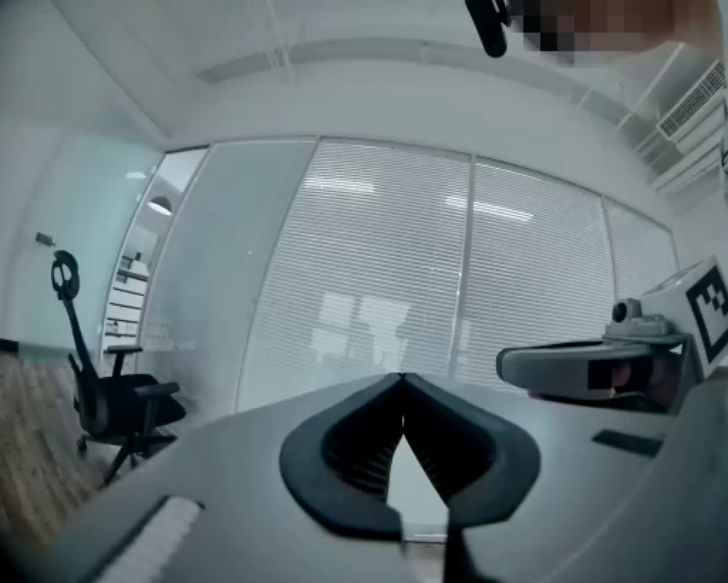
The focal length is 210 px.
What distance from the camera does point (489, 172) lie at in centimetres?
112.7

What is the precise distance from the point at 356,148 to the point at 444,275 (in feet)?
3.513

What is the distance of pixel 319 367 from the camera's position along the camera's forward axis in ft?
3.633

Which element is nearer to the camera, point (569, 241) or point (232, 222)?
point (569, 241)

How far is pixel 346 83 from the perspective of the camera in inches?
53.56

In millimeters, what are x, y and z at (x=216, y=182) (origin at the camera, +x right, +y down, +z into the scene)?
(-1238, -851, 1487)

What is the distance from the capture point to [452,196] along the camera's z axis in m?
1.144

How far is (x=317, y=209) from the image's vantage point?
1.270m

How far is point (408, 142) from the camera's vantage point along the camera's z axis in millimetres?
1232

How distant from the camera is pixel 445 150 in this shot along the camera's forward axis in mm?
1190

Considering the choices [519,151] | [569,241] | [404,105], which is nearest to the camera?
[569,241]

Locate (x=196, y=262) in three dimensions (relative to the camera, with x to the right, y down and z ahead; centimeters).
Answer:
(-121.1, -18.1, 137.2)

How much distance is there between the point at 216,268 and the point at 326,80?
187.6 centimetres

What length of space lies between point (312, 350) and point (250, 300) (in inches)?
19.02

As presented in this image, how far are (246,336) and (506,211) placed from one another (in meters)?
1.731

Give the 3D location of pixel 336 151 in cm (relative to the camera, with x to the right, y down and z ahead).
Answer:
(-22.2, -98.2, 133.8)

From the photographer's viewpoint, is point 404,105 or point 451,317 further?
point 404,105

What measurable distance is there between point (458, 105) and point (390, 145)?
23.45 inches

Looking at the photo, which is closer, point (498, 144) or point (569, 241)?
point (569, 241)

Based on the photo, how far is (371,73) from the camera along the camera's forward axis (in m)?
1.291

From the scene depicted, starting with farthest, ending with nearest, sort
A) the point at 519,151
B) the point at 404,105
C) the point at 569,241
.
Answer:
the point at 404,105 → the point at 519,151 → the point at 569,241

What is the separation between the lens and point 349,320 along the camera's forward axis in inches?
44.23

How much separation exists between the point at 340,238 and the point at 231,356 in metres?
0.964
